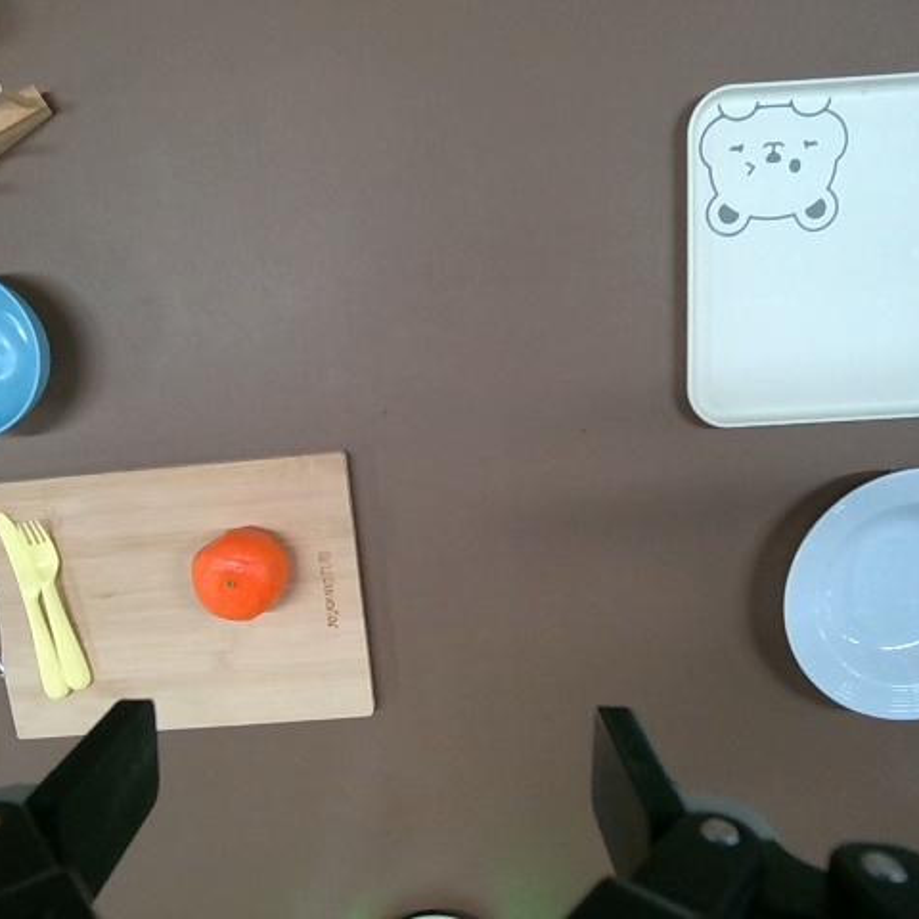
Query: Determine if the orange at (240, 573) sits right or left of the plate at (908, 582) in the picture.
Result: left
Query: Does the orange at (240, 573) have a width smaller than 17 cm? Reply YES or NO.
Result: YES
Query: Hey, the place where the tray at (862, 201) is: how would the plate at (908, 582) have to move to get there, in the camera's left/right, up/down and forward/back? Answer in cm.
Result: left: 6.9 cm, up: 31.2 cm and back: 5.0 cm
